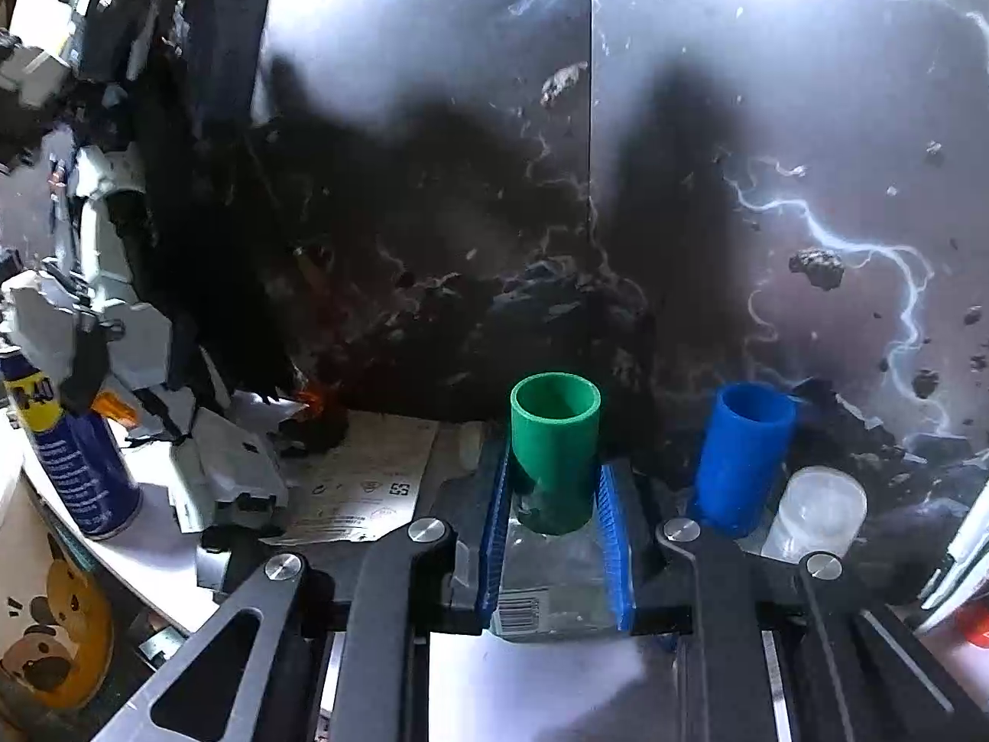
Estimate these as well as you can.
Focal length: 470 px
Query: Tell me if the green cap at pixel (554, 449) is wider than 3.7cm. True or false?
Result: false
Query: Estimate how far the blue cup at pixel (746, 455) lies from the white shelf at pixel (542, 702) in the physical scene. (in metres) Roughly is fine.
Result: roughly 0.09m
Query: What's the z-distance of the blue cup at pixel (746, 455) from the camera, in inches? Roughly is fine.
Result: roughly 4in
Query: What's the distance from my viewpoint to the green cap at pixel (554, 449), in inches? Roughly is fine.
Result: roughly 4in
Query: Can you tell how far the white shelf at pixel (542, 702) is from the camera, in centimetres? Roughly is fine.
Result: roughly 10cm
